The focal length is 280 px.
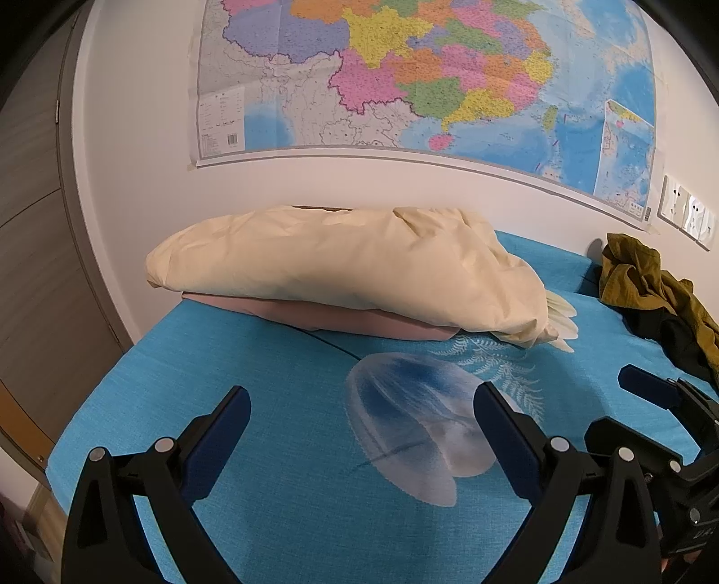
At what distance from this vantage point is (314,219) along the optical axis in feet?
0.97

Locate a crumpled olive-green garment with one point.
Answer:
[647, 279]

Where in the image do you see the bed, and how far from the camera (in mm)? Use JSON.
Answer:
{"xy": [279, 517], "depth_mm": 117}

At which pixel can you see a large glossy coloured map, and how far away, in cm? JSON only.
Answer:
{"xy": [427, 77], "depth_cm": 28.8}

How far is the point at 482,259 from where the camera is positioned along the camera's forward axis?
23.5 cm

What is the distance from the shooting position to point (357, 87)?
322 mm

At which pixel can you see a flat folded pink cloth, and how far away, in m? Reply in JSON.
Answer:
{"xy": [351, 321], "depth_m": 0.229}

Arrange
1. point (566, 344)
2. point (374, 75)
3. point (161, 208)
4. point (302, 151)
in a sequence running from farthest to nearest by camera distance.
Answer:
point (161, 208)
point (302, 151)
point (374, 75)
point (566, 344)

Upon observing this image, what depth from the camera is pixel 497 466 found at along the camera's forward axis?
140mm

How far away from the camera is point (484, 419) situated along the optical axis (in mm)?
83

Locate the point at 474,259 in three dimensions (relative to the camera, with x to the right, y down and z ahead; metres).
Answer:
(0.105, -0.045, 0.233)

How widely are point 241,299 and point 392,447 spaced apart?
0.19 meters

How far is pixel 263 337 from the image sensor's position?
0.750 feet

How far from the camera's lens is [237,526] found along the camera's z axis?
0.11 meters

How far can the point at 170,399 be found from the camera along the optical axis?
0.17m

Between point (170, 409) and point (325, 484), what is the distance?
12.8cm

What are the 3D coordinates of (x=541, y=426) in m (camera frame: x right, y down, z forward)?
(0.137, 0.087, 0.161)

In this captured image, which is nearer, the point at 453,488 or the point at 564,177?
the point at 453,488

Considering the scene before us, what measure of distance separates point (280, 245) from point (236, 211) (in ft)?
1.13

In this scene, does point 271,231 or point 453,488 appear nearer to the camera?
point 453,488

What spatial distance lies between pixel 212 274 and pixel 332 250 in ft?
0.40
